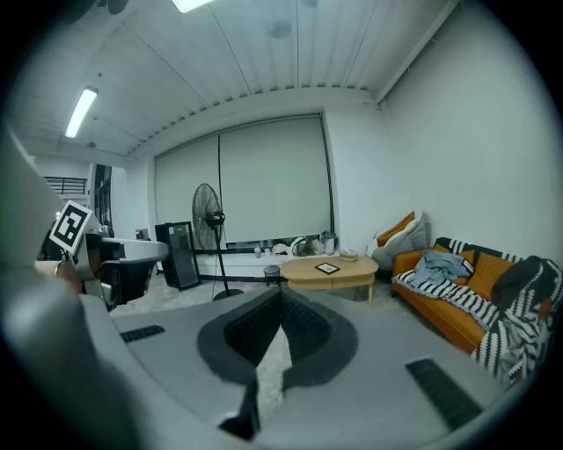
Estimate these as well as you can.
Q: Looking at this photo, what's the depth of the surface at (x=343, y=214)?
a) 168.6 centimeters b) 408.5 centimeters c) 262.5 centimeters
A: a) 168.6 centimeters
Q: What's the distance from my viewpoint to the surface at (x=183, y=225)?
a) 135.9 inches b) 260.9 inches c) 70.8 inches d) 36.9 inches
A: c) 70.8 inches
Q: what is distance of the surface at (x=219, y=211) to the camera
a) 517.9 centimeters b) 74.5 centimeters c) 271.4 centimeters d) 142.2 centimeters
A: d) 142.2 centimeters
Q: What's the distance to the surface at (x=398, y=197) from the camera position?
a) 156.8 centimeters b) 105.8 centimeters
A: a) 156.8 centimeters
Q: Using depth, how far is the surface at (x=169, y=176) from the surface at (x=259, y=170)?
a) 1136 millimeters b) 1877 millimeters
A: b) 1877 millimeters
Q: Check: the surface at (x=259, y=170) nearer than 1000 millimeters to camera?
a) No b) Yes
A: a) No
